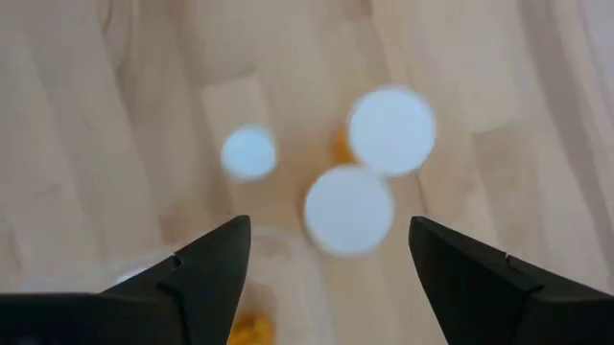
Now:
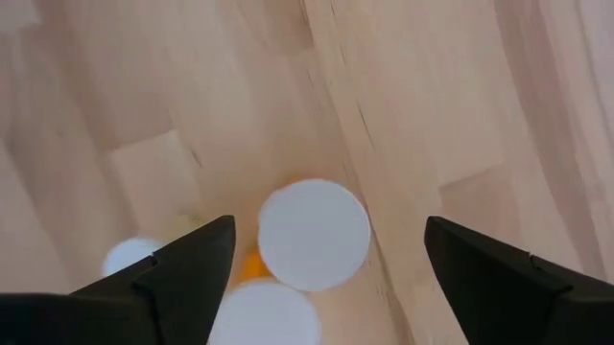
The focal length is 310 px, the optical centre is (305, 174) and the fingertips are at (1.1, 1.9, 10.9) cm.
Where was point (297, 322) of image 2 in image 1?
[375, 202]
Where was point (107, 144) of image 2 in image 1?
[199, 81]
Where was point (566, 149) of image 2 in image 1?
[574, 112]
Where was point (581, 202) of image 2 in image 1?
[588, 157]
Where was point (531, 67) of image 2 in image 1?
[545, 41]
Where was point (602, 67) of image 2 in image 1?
[602, 47]
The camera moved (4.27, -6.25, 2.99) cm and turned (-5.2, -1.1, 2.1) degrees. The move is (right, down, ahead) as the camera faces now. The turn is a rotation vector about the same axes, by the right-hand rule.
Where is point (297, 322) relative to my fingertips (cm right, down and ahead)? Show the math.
Match in image 1: (375, 202)
Lens distortion: small
Without the rotation = (375, 202) rotated by (5.2, 1.1, -2.1) degrees = (381, 171)
Parallax in y = 171 - 322 = -151 px
Pixels from centre = 171 - 174 = -3 px
Depth = (focal length × move down - pixels from centre × move ahead) / parallax = (310 × (-6.25) - (-3) × 2.99) / (-151) = (-1937.5 - (-8.97)) / (-151) = -1928.53 / (-151) = 12.8 cm
Right of the camera = (x - centre x) × depth / focal length = (297 - 305) × 12.8 / 310 = -0.3 cm
Down from the camera = (y - centre y) × depth / focal length = (322 - 174) × 12.8 / 310 = 6.1 cm
Offset = (right, down, depth) - fingertips = (-0.3, 6.1, 12.8) - (1.1, 1.9, 10.9) = (-1.4, 4.2, 1.9) cm
Would the fingertips close on that exact spot? no
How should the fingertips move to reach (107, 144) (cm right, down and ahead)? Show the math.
Match in image 1: (199, 81)
Lens distortion: small
Without the rotation = (199, 81) rotated by (5.2, 1.1, -2.1) degrees = (198, 54)
Parallax in x = 198 - 107 = 91 px
Pixels from centre = 198 - 305 = -107 px
Depth = (focal length × move right - pixels from centre × move ahead) / parallax = (310 × 4.27 - (-107) × 2.99) / 91 = (1323.7 - (-319.93)) / 91 = 1643.63 / 91 = 18.1 cm
Right of the camera = (x - centre x) × depth / focal length = (107 - 305) × 18.1 / 310 = -11.6 cm
Down from the camera = (y - centre y) × depth / focal length = (144 - 174) × 18.1 / 310 = -1.8 cm
Offset = (right, down, depth) - fingertips = (-11.6, -1.8, 18.1) - (1.1, 1.9, 10.9) = (-12.7, -3.7, 7.2) cm
Would the fingertips close on that exact spot? no
